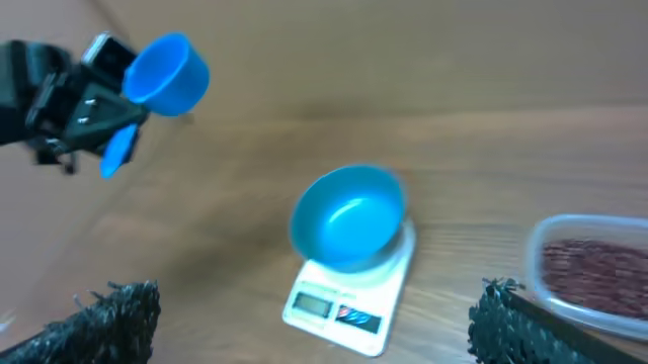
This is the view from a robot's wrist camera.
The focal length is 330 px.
Prompt: Quick one: down or up in the image to get the gripper clear of the white scale at (340, 304)?
Response: up

Prompt: Regarding the picture, is the bright blue bowl at (349, 210) down or up from the white scale at (340, 304)?
Response: up

Prompt: Tell me: left or right, which way does the white scale at (340, 304) have to move in this photo to be in line with the gripper?
Response: left

Prompt: To avoid the bright blue bowl at (349, 210), does the gripper go right or left?
Response: left

Prompt: Will moving the gripper forward by 0.9m overshoot the bright blue bowl at (349, 210) at the fingertips? Write 1 for yes and 0 for no.
Response: 1

